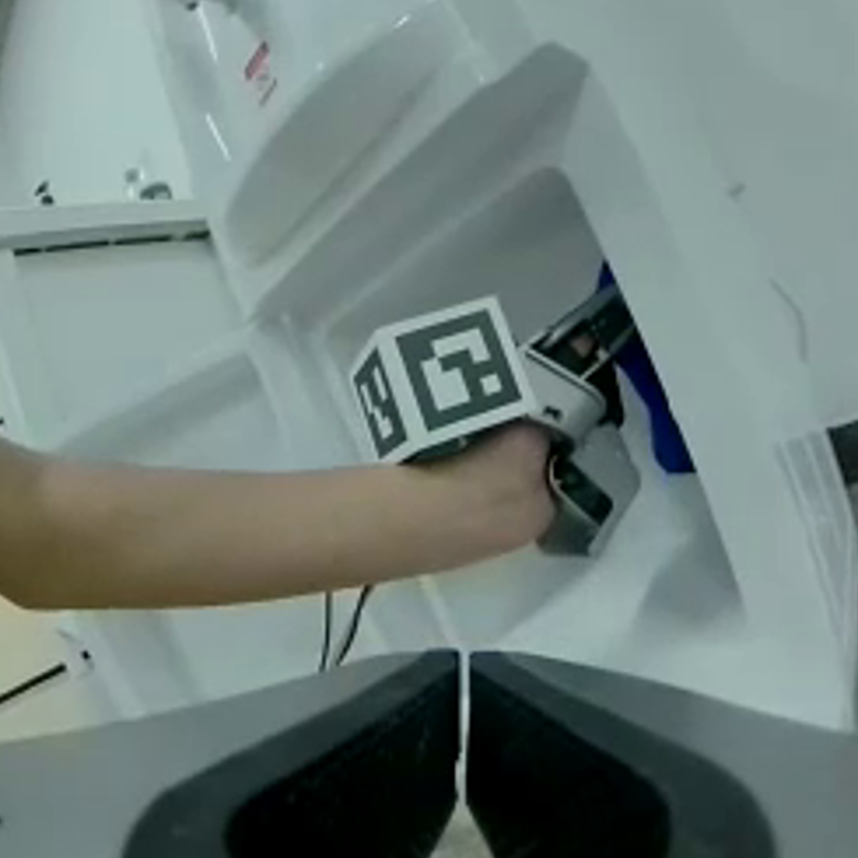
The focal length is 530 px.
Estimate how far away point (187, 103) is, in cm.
38.8
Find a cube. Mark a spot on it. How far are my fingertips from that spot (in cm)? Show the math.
Where the fingertips would meet: pixel (417, 655), depth ≈ 10.7 cm
Cube: pixel (457, 386), depth ≈ 26.5 cm
Ahead = object depth - fingertip depth = 26.5 - 10.7 = 15.8 cm
Right of the fingertips ≈ 1.0 cm
Down from the fingertips ≈ -6.3 cm
Straight-line distance = sqrt(ahead^2 + right^2 + down^2) = sqrt(15.8^2 + 1.0^2 + (-6.3)^2) = 17.0 cm
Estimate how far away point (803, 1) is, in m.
0.369
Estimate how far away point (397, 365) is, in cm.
26.4
